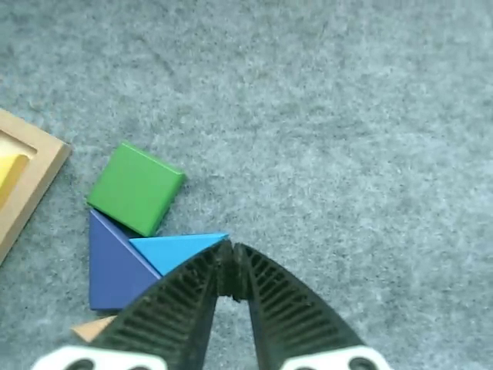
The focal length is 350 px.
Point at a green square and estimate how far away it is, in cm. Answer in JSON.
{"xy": [136, 187], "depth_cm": 16.6}
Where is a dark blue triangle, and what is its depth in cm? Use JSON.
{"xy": [112, 266], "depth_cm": 16.1}
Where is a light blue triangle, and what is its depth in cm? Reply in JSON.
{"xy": [181, 248], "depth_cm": 16.0}
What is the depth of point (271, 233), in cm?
16.7
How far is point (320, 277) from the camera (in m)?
0.163
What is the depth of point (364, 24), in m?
0.184
